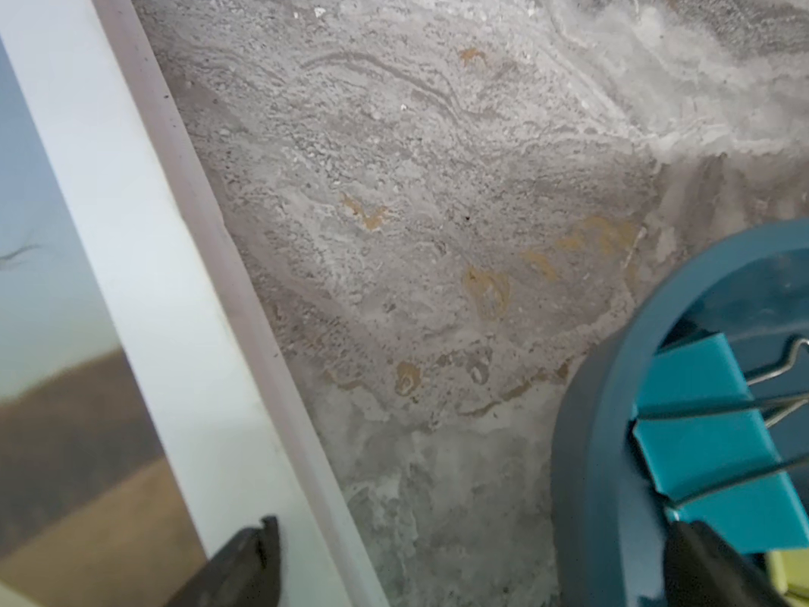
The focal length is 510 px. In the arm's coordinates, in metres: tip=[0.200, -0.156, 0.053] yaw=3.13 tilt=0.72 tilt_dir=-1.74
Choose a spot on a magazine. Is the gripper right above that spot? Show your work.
Magazine: pixel (32, 420)
Going straight down, the gripper lands at: (455, 482)
Offset right in the picture ≈ -0.081 m
Offset up in the picture ≈ 0.019 m
Picture right, in the arm's axes = (cos(yaw), sin(yaw)) = (cos(3.13), sin(3.13)) = (-1.000, 0.012)
Picture up, in the arm's axes = (-sin(yaw), cos(yaw)) = (-0.012, -1.000)
Move = offset right · picture right + offset up · picture up = -0.081 · (-1.000, 0.012) + 0.019 · (-0.012, -1.000) = (0.081, -0.020) m
Goal = tip + move = (0.200, -0.156) + (0.081, -0.020) = (0.281, -0.176) m
Length of the move = √(0.081² + (-0.020)²) = 0.083 m
Lined up (within 0.02 m)? 0.083 ≥ 0.02, so no
